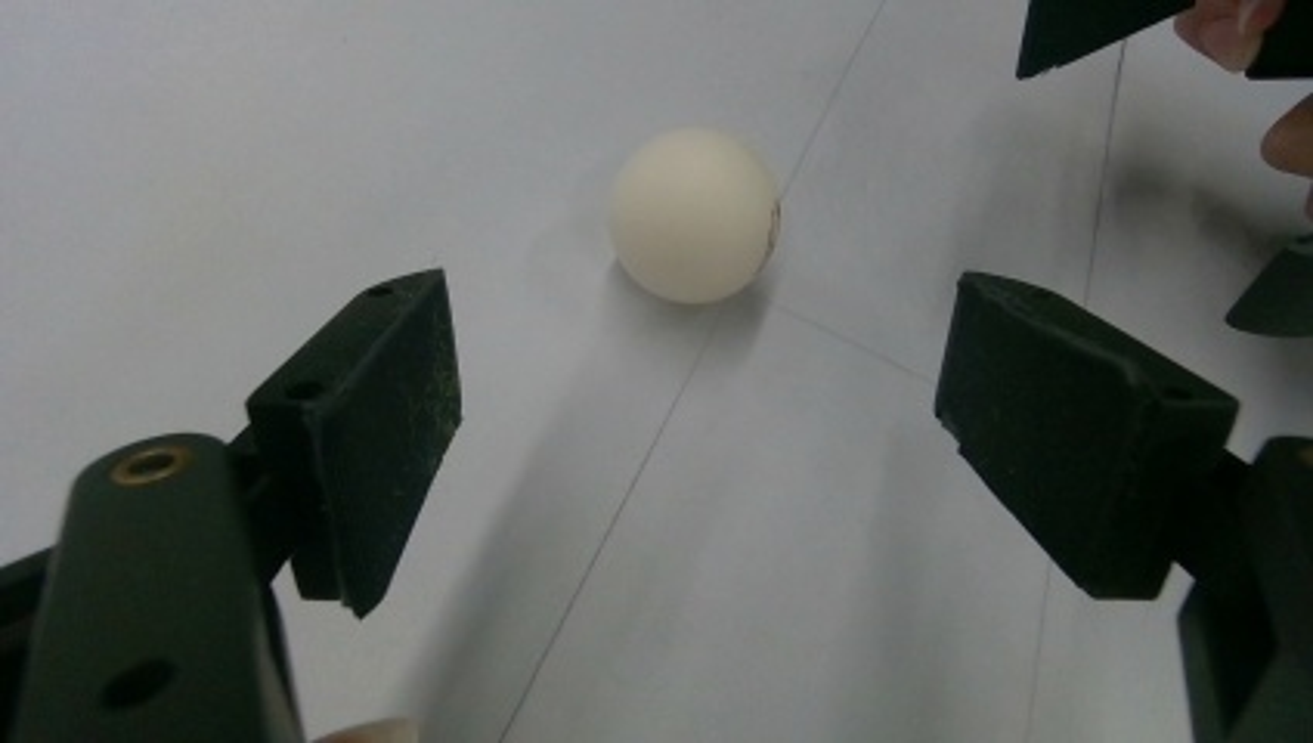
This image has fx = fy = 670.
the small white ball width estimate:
37 mm
